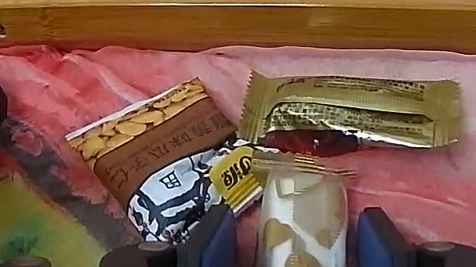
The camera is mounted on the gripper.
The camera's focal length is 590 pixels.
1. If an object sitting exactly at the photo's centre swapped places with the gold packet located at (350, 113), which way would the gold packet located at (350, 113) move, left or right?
left
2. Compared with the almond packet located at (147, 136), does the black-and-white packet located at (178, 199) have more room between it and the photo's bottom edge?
no
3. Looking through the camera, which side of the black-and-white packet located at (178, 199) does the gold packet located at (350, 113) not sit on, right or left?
left
